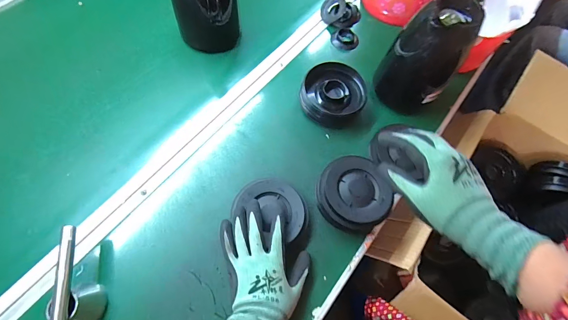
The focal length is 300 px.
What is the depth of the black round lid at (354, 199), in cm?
48.9
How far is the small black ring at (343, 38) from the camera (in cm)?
65.9
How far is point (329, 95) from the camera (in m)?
0.555
